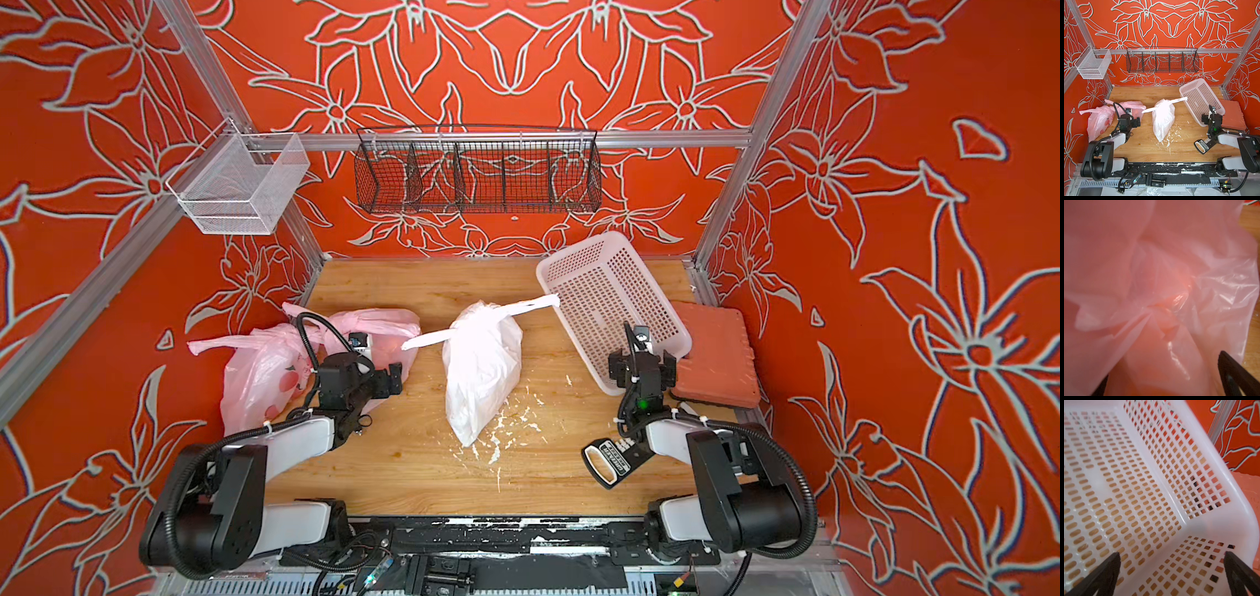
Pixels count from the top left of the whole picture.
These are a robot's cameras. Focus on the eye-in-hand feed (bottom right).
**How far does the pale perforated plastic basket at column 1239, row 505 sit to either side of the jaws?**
8.8cm to the right.

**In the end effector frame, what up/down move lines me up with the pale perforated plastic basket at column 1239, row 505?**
1.2cm up.

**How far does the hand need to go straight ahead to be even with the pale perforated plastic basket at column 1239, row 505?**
6.3cm.

